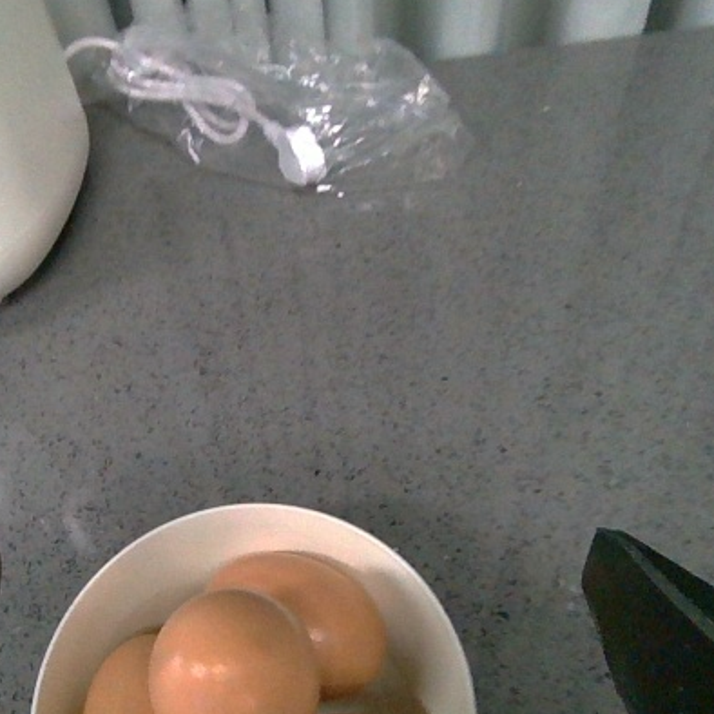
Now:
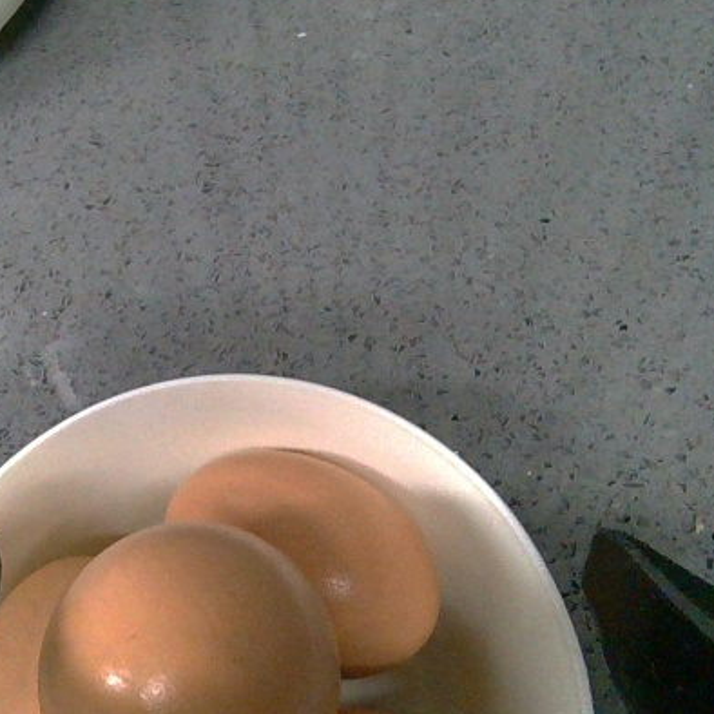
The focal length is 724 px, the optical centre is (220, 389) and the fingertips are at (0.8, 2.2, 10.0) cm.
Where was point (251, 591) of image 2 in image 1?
[269, 621]
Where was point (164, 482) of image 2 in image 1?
[194, 583]
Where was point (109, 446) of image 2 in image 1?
[159, 560]
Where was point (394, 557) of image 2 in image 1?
[354, 614]
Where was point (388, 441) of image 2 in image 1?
[347, 541]
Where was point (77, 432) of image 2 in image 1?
[139, 551]
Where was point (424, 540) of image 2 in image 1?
[374, 603]
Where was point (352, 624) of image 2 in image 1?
[329, 658]
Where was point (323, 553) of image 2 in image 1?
[307, 613]
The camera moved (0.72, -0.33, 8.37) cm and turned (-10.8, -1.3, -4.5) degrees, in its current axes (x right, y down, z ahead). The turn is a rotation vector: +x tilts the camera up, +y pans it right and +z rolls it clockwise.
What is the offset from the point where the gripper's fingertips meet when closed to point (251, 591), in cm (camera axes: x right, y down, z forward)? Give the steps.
Match in image 1: (269, 621)
Lens distortion: small
With the camera's turn undone = (269, 621) rotated by (10.8, 1.3, 4.5) degrees = (271, 481)
Parallax in y = 481 - 591 = -110 px
Pixels from centre = 481 - 389 = 92 px
Depth = (focal length · move down - pixels from centre · move ahead) / parallax = (724 · (-0.33) - 92 · 8.37) / (-110) = (-238.92 - 770.04) / (-110) = -1008.96 / (-110) = 9.2 cm
Right of the camera = (x - centre x) · depth / focal length = (251 - 220) · 9.2 / 724 = 0.4 cm
Down from the camera = (y - centre y) · depth / focal length = (591 - 389) · 9.2 / 724 = 2.6 cm
Offset = (right, down, depth) - fingertips = (0.4, 2.6, 9.2) - (0.8, 2.2, 10.0) = (-0.4, 0.4, -0.8) cm
If I closed now, would that point be between the fingertips? yes
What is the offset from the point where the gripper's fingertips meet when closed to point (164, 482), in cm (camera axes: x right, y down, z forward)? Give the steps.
Match in image 1: (194, 583)
Lens distortion: small
With the camera's turn undone = (194, 583) rotated by (10.8, 1.3, 4.5) degrees = (202, 440)
Parallax in y = 440 - 482 = -42 px
Pixels from centre = 440 - 389 = 51 px
Depth = (focal length · move down - pixels from centre · move ahead) / parallax = (724 · (-0.33) - 51 · 8.37) / (-42) = (-238.92 - 426.87) / (-42) = -665.79 / (-42) = 15.9 cm
Right of the camera = (x - centre x) · depth / focal length = (164 - 220) · 15.9 / 724 = -1.2 cm
Down from the camera = (y - centre y) · depth / focal length = (482 - 389) · 15.9 / 724 = 2.0 cm
Offset = (right, down, depth) - fingertips = (-1.2, 2.0, 15.9) - (0.8, 2.2, 10.0) = (-2.0, -0.2, 5.9) cm
If I closed now, would that point be between the fingertips? no
